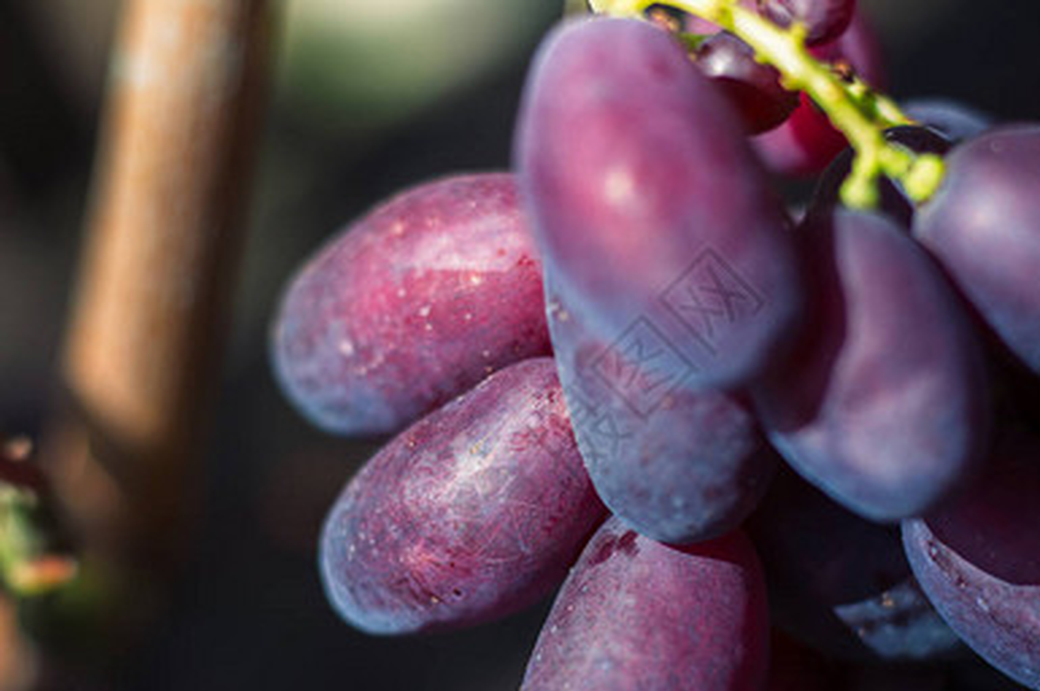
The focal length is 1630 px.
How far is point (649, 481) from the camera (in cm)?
14.1
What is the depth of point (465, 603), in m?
0.16
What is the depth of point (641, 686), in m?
0.15
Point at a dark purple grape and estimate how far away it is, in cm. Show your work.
Position in the image: (655, 201)
Endpoints: (560, 28), (749, 376)
Span in pixels = √((749 - 560)² + (376 - 28)²) = 396 px
Real span ≈ 3.1 cm
Distance = focal length × real span / span in pixels = 1630 × 3.1 / 396 = 12.8 cm
